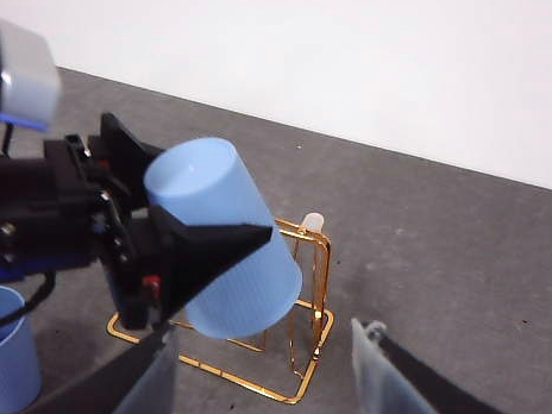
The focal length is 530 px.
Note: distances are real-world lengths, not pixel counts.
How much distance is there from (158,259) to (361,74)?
63.0 centimetres

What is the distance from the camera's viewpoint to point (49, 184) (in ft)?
0.900

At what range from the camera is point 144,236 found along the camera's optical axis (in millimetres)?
279

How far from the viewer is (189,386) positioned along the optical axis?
0.529 metres

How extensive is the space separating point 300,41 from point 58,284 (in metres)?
0.500

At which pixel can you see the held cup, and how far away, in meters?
(250, 287), 0.338 meters

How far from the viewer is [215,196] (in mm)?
298

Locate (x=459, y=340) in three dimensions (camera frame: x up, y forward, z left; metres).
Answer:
(-0.147, 0.582, -0.201)

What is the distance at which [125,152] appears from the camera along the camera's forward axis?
0.328m

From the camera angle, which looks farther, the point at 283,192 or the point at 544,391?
the point at 283,192

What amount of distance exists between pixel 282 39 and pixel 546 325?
55.0cm

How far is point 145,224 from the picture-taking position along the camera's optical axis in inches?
11.19

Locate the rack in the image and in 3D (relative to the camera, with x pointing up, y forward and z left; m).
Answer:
(295, 396), at (-0.188, 0.524, -0.019)

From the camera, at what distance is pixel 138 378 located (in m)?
0.095

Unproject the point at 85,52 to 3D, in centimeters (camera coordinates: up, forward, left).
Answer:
(28.5, 101.2, 35.4)

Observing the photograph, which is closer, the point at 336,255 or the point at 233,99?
the point at 336,255

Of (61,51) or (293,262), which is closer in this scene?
(293,262)

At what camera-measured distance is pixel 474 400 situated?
0.304 ft
